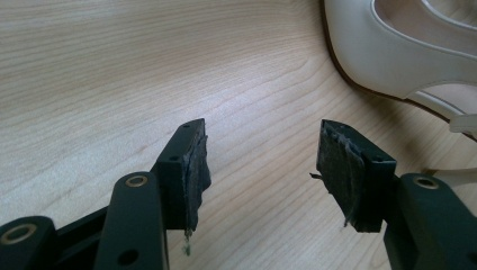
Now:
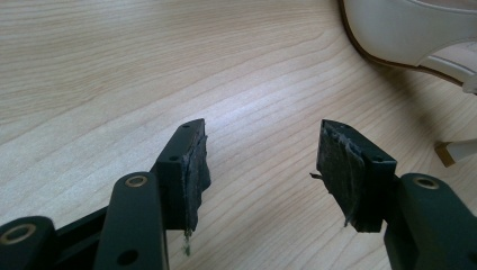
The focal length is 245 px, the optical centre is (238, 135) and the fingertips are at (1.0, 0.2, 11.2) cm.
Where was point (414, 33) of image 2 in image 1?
[401, 67]
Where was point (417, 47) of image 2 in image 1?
[405, 81]
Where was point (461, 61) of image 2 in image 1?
[448, 98]
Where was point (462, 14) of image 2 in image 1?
[448, 54]
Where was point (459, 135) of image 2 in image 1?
[443, 162]
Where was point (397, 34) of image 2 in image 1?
[384, 66]
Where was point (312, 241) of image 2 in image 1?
out of view
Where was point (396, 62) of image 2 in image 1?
[383, 93]
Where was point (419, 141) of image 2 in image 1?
[405, 171]
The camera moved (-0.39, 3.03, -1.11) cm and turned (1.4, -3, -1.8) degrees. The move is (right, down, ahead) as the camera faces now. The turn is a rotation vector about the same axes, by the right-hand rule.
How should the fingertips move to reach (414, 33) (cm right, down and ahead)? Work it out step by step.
Match in image 1: (401, 67)
Lens distortion: small
Corrected for the turn = (401, 67) rotated by (-1.4, 3, 1.8) degrees = (421, 76)
Disparity in y = 76 − 33 = 43 px
Pixels from centre = 76 − 135 = -59 px
Depth = (focal length × move down − pixels from centre × move ahead) / disparity = (245 × 3.03 − (-59) × (-1.11)) / 43 = (742.35 − 65.49) / 43 = 676.86 / 43 = 15.7 cm
Right of the camera = (x − centre x) × depth / focal length = (414 − 238) × 15.7 / 245 = 11.3 cm
Down from the camera = (y − centre y) × depth / focal length = (33 − 135) × 15.7 / 245 = -6.5 cm
From the fingertips = (right, down, depth) − fingertips = (11.3, -6.5, 15.7) − (1.0, 0.2, 11.2) = (10.3, -6.7, 4.5) cm
Would closing now pinch that exact spot? no
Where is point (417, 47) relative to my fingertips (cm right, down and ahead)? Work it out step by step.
Match in image 1: (405, 81)
Lens distortion: small
Corrected for the turn = (405, 81) rotated by (-1.4, 3, 1.8) degrees = (425, 91)
Disparity in y = 91 − 47 = 44 px
Pixels from centre = 91 − 135 = -44 px
Depth = (focal length × move down − pixels from centre × move ahead) / disparity = (245 × 3.03 − (-44) × (-1.11)) / 44 = (742.35 − 48.84) / 44 = 693.51 / 44 = 15.8 cm
Right of the camera ≈ 11.7 cm
Down from the camera ≈ -5.8 cm
From the fingertips = (right, down, depth) − fingertips = (11.7, -5.8, 15.8) − (1.0, 0.2, 11.2) = (10.7, -6.0, 4.6) cm
Would closing now pinch that exact spot? no
